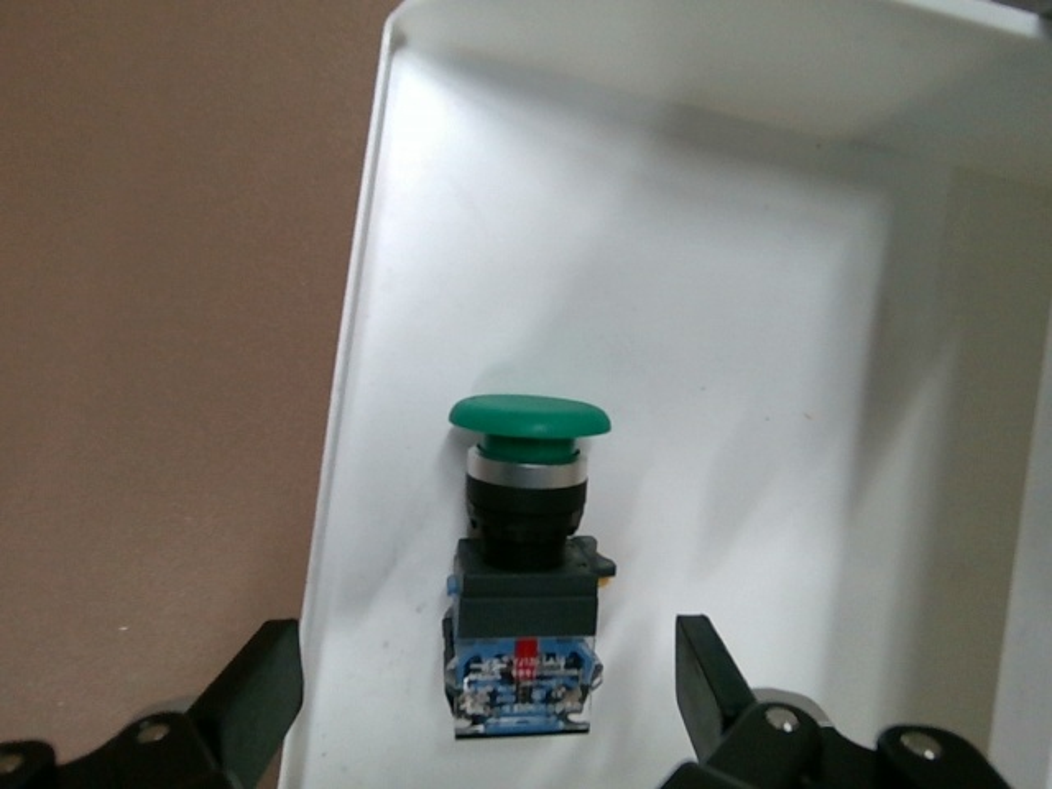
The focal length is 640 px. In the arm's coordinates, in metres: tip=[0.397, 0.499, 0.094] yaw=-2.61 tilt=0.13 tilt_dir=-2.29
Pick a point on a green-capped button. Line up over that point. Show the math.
Green-capped button: at (526, 553)
Spot straight below the gripper: (487, 628)
Offset right in the image ≈ 0.008 m
Offset up in the image ≈ 0.024 m
Image right, in the arm's axes = (cos(yaw), sin(yaw)) = (cos(-2.61), sin(-2.61)) = (-0.862, -0.507)
Image up, in the arm's axes = (-sin(yaw), cos(yaw)) = (0.507, -0.862)
Move = offset right × image right + offset up × image up = 0.008 × (-0.862, -0.507) + 0.024 × (0.507, -0.862) = (0.005, -0.025) m
Goal = tip + move = (0.397, 0.499) + (0.005, -0.025) = (0.402, 0.474) m
Distance to move = √(0.005² + (-0.025)²) = 0.025 m
Lined up before moving (within 0.02 m)? 0.025 ≥ 0.02, so no
